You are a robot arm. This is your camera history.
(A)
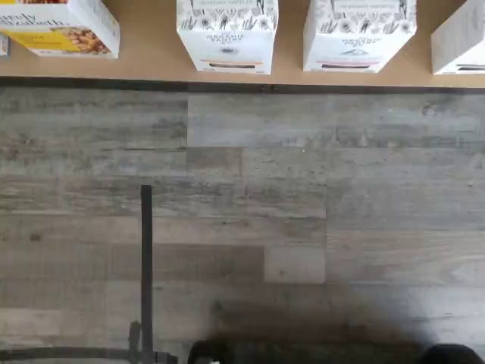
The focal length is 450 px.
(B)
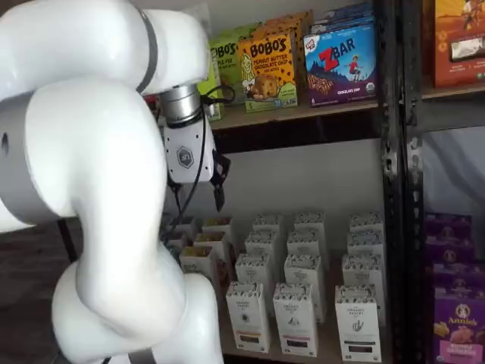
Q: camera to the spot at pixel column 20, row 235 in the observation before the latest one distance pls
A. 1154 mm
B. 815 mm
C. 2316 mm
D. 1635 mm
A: B
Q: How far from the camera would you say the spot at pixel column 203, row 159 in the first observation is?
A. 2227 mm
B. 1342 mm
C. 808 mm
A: C
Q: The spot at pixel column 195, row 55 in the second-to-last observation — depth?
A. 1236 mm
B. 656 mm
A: B
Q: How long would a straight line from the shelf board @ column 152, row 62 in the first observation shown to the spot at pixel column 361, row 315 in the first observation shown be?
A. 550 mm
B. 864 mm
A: A
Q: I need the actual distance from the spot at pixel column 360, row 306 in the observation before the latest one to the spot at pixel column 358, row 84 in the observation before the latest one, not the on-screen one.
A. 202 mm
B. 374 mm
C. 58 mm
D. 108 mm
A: B
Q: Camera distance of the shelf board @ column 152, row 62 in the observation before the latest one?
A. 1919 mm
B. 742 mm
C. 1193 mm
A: B
